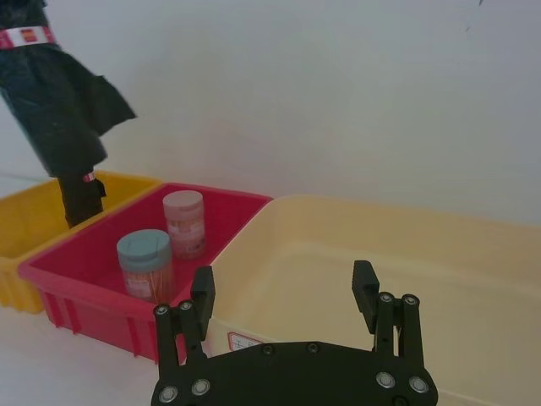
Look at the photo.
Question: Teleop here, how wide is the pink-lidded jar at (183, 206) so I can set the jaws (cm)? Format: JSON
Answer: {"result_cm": 4.4}

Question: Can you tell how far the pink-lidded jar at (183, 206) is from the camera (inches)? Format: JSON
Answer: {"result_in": 15.6}

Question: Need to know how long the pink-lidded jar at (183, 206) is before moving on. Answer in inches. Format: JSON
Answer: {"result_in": 3.3}

